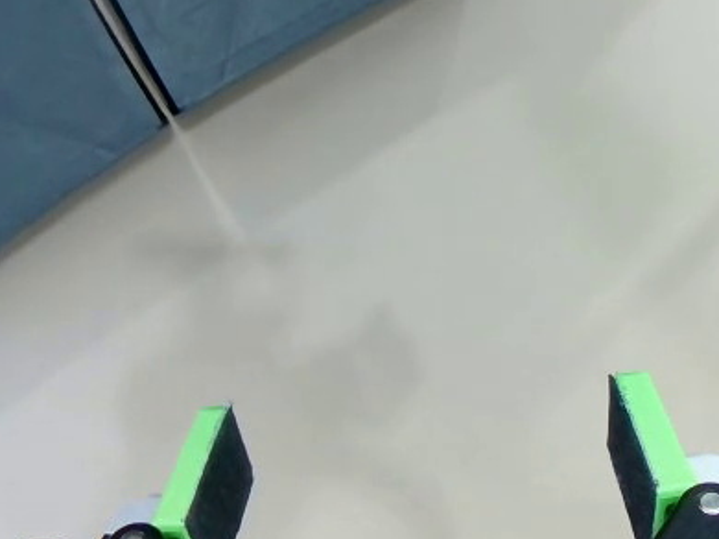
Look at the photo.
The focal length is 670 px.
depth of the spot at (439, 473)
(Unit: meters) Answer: ~0.389 meters
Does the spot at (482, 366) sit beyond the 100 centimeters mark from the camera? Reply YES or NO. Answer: NO
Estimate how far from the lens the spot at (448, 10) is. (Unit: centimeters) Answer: ~39.5 centimeters
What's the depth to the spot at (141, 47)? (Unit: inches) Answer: ~12.1 inches
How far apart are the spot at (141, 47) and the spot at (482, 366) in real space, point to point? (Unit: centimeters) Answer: ~26.1 centimeters
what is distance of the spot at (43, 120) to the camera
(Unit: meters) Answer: ~0.295 meters
